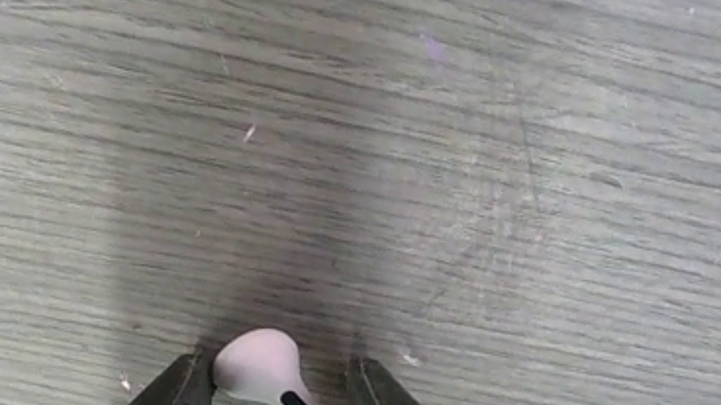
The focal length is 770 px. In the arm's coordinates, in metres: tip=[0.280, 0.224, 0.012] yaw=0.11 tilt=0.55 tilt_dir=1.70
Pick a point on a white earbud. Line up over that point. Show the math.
White earbud: at (257, 366)
Where the gripper would land: (277, 374)
Error right in the picture ~ -0.004 m
Error up in the picture ~ 0.002 m
Picture right, in the arm's axes = (cos(yaw), sin(yaw)) = (cos(0.11), sin(0.11)) = (0.994, 0.110)
Picture up, in the arm's axes = (-sin(yaw), cos(yaw)) = (-0.110, 0.994)
Move = error right * picture right + error up * picture up = -0.004 * (0.994, 0.110) + 0.002 * (-0.110, 0.994) = (-0.004, 0.002) m
New position = tip + move = (0.280, 0.224) + (-0.004, 0.002) = (0.276, 0.226) m
Length of the move = sqrt((-0.004)**2 + 0.002**2) = 0.004 m
Lined up already (within 0.02 m)? 0.004 < 0.02, so yes
